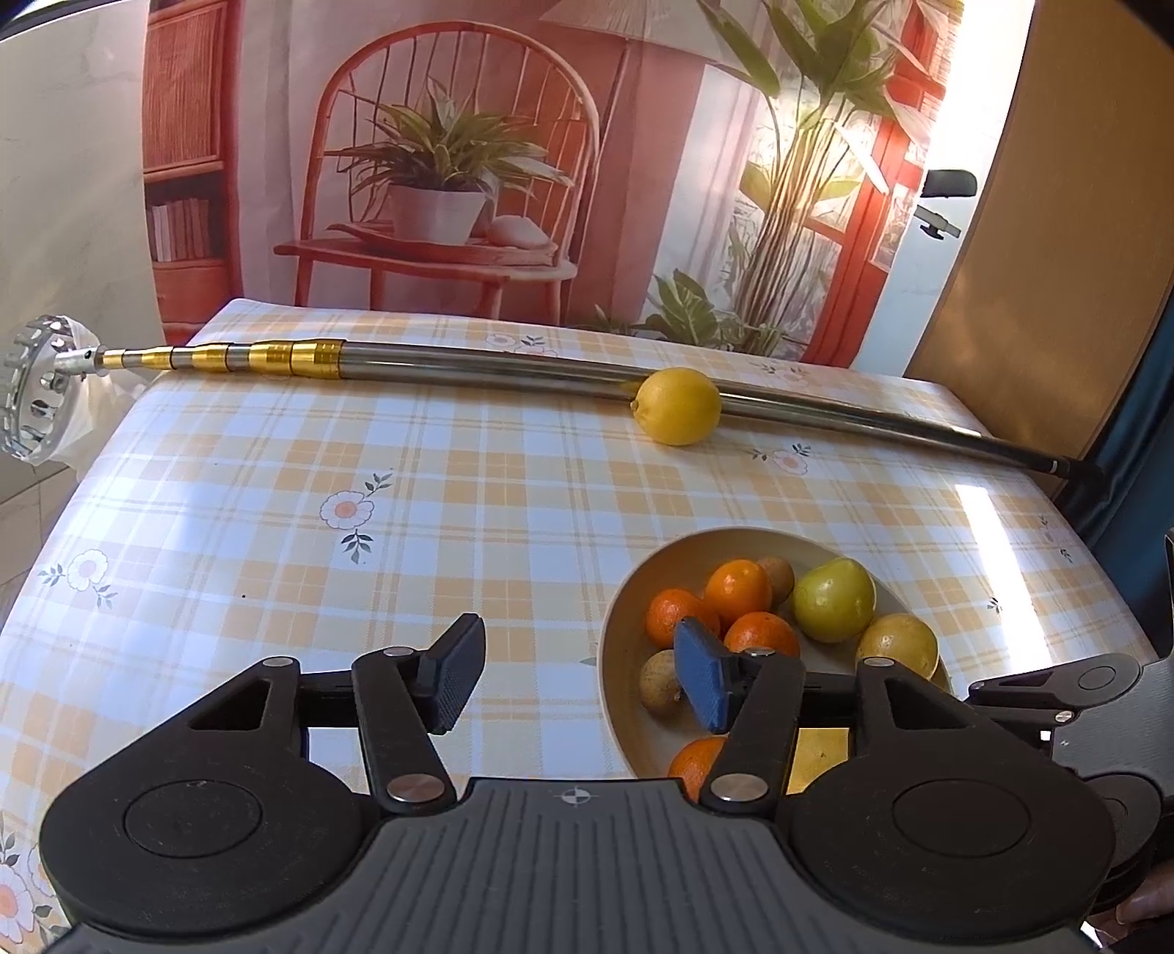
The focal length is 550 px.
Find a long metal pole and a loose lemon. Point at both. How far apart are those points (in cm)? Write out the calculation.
Long metal pole: at (477, 362), depth ≈ 39.4 cm
Loose lemon: at (676, 405), depth ≈ 36.6 cm
Gap in the image plane ≈ 14.6 cm
Depth gap = 39.4 - 36.6 = 2.8 cm
Distance = √(gap in the image plane² + depth gap²) = √(14.6² + 2.8²) = 14.9 cm
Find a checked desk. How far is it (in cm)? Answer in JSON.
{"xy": [294, 470], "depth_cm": 30.8}
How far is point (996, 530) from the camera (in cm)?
40.0
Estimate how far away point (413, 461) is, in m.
0.335
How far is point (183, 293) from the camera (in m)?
0.714
